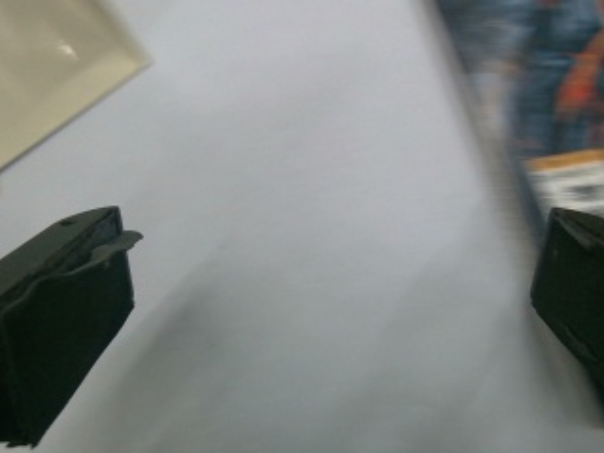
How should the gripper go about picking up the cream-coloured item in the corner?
Move over to it first, then line the jaws up with its edges and close them gently.
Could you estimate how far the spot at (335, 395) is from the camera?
Depth: 101mm.
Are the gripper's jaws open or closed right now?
The gripper's jaws are open, with a wide gap between them.
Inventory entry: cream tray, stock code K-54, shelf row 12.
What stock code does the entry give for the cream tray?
The stock code given for the cream tray is K-54.
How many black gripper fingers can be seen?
Two fingers
